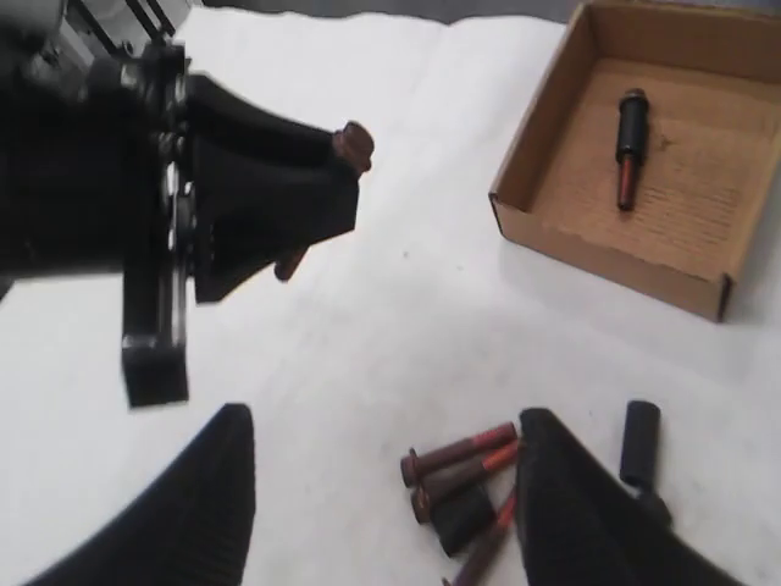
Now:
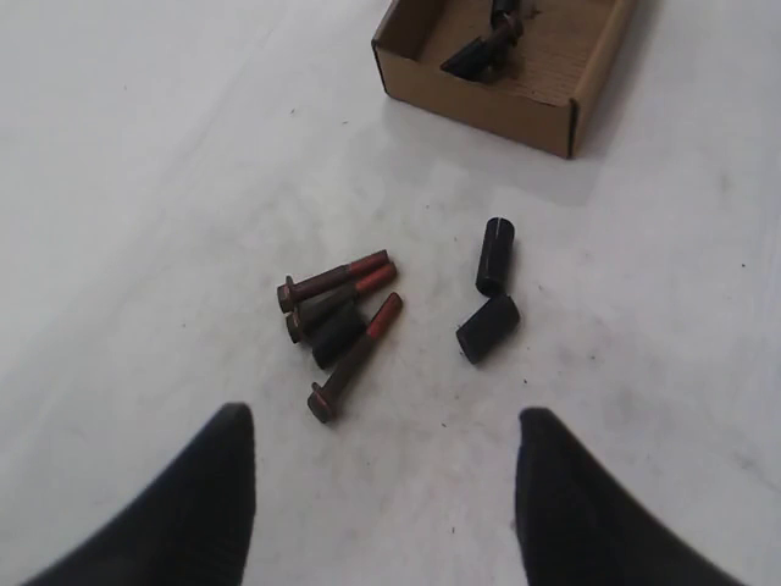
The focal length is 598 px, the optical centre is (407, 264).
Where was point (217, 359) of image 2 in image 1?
[341, 535]
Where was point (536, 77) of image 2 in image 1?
[671, 223]
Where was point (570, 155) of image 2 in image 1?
[720, 319]
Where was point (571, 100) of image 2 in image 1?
[725, 276]
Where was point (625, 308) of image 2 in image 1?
out of view
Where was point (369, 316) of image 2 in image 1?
[498, 500]
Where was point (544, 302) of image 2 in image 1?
[701, 502]
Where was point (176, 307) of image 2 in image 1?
[298, 468]
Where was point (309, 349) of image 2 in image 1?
[436, 535]
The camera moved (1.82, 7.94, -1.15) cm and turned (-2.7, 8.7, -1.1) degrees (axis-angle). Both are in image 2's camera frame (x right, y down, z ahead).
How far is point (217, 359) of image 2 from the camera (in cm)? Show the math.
Same point in image 1: (341, 535)
Lens distortion: small
Without the rotation = (341, 535) rotated by (2.7, -8.7, 1.1) degrees = (244, 507)
Parallax in y = 507 - 359 = 148 px
Pixels from centre = 507 - 264 = 243 px
Depth = (focal length · move down - pixels from centre · move ahead) / parallax = (598 · 7.94 - 243 · (-1.15)) / 148 = (4748.12 - (-279.45)) / 148 = 5027.57 / 148 = 34.0 cm
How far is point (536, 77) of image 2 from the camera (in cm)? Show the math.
Same point in image 1: (671, 223)
Lens distortion: small
Without the rotation = (671, 223) rotated by (2.7, -8.7, 1.1) degrees = (570, 201)
Parallax in y = 201 - 77 = 124 px
Pixels from centre = 201 - 264 = -63 px
Depth = (focal length · move down - pixels from centre · move ahead) / parallax = (598 · 7.94 - (-63) · (-1.15)) / 124 = (4748.12 - 72.45) / 124 = 4675.67 / 124 = 37.7 cm
